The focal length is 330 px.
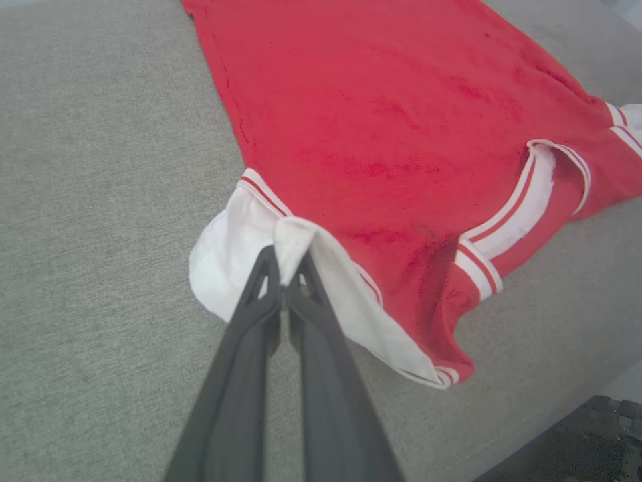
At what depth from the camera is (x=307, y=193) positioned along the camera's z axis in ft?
0.707

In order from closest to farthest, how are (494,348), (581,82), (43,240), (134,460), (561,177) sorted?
(134,460), (43,240), (494,348), (561,177), (581,82)

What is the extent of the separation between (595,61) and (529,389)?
386 millimetres

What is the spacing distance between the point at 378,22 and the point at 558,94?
18.7cm

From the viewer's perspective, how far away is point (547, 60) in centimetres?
33.6

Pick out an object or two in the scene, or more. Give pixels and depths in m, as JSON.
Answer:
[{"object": "white sleeve", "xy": [228, 248], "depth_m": 0.163}]

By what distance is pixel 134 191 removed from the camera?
19.5 cm

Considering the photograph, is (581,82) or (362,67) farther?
(581,82)

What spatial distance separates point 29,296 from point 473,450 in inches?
9.83

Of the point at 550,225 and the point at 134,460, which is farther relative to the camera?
the point at 550,225

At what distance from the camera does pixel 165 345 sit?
16.6 cm

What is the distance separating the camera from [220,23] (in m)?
0.287

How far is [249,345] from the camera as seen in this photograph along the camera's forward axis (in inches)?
2.69

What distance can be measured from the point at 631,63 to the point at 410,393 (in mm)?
484

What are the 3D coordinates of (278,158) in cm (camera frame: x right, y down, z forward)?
(-2.9, -5.7, 22.3)

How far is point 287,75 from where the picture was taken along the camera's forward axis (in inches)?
10.31

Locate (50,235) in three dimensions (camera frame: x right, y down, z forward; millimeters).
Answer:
(-155, -3, 175)

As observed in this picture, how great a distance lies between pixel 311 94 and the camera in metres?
0.256
